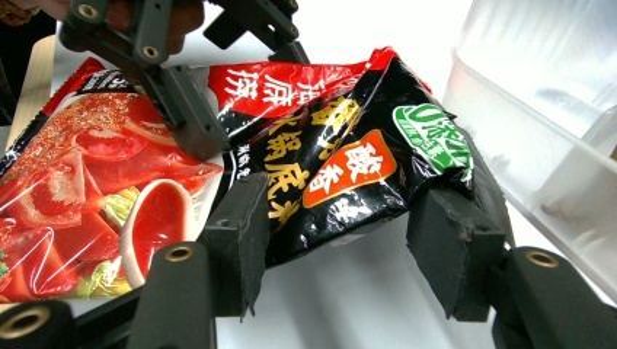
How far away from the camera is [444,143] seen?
0.092 m

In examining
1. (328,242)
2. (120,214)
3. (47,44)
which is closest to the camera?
(328,242)

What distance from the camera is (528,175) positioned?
0.147 metres

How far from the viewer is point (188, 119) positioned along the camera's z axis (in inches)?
4.96

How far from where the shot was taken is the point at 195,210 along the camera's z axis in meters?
0.108

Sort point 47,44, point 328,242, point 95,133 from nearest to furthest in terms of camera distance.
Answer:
point 328,242, point 95,133, point 47,44

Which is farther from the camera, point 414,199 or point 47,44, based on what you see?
point 47,44

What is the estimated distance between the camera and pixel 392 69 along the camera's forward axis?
12.5 centimetres

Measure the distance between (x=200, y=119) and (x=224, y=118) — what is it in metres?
0.040

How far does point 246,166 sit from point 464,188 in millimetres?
76

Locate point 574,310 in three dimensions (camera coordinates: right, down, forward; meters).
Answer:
(0.043, 0.022, 0.051)

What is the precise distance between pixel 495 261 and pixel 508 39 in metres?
0.171

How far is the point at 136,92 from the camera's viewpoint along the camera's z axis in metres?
0.154

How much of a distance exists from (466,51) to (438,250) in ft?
0.473

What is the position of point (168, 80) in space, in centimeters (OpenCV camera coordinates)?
(-5.7, -3.8, 12.8)

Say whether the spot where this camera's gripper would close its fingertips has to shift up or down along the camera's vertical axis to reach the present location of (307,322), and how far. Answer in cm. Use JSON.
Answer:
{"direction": "down", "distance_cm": 5.3}

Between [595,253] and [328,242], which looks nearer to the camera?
[328,242]

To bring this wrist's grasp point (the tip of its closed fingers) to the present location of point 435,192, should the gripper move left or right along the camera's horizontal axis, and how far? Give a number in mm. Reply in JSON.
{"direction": "right", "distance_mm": 26}

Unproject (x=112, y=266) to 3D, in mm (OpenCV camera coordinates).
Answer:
(-73, 35, 118)

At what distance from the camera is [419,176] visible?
0.089 m

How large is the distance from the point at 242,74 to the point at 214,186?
89 millimetres

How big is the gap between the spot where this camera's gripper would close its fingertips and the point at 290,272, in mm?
50

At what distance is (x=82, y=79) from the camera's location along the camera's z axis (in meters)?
0.163

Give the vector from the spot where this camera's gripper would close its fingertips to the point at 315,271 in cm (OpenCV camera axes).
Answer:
(-0.6, 3.7, 2.9)

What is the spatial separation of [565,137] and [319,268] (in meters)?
0.114

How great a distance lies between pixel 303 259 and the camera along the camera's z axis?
0.476 ft
